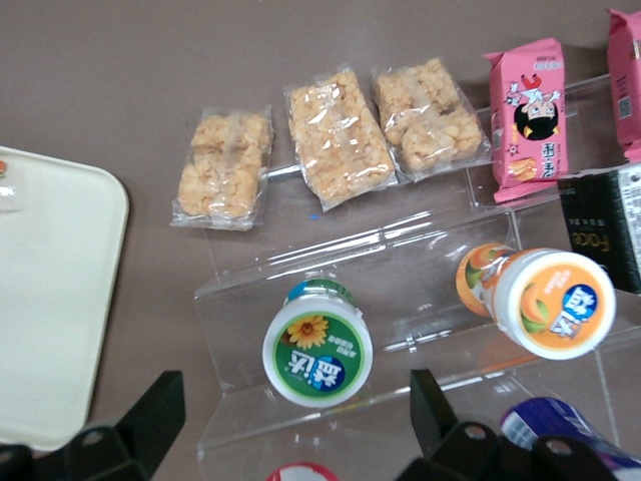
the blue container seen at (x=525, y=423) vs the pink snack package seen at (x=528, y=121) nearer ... The blue container.
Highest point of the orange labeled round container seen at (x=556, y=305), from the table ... 170 mm.
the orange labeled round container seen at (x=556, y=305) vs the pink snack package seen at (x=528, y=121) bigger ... The pink snack package.
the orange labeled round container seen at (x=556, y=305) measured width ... 51 mm.
